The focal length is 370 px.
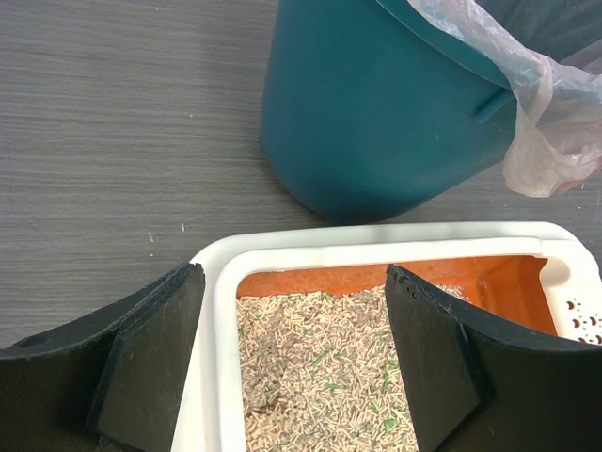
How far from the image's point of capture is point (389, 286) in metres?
0.142

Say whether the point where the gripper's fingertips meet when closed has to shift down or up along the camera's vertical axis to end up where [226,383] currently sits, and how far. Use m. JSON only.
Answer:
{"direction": "down", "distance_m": 0.058}

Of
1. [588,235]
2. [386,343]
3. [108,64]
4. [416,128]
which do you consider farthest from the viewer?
[588,235]

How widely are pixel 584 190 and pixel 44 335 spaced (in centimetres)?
66.7

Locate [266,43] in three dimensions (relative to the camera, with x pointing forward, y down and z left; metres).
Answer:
(0.465, -0.233, 0.044)

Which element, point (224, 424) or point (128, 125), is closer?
point (224, 424)

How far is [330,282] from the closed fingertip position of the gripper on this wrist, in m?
0.206

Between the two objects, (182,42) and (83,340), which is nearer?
(83,340)

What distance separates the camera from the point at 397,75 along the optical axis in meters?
0.185

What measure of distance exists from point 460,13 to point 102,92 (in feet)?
1.220

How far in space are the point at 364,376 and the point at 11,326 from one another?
0.308 m

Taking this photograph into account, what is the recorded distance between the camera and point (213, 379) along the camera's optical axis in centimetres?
18.1

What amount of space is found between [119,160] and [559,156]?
0.365 m

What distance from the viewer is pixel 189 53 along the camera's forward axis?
43.0cm

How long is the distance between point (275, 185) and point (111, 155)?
168 millimetres

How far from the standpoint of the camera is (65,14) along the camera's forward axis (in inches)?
15.89

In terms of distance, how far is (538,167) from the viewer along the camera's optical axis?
197 millimetres

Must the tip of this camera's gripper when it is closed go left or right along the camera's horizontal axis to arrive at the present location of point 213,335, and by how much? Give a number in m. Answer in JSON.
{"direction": "left", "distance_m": 0.041}

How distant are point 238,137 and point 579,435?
0.399 metres

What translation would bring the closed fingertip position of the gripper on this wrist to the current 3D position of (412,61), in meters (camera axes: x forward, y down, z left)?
(0.022, -0.096, -0.055)

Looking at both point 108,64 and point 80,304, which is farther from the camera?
point 108,64

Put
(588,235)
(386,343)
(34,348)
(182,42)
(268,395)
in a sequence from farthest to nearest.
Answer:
(588,235), (182,42), (386,343), (268,395), (34,348)

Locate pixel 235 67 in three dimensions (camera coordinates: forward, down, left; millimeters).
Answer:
(441, -193, 79)

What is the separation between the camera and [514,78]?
15.0cm

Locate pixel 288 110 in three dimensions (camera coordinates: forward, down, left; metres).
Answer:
(0.282, -0.090, 0.010)

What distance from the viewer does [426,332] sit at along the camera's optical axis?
0.102 m

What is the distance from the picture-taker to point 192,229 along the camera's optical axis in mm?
366
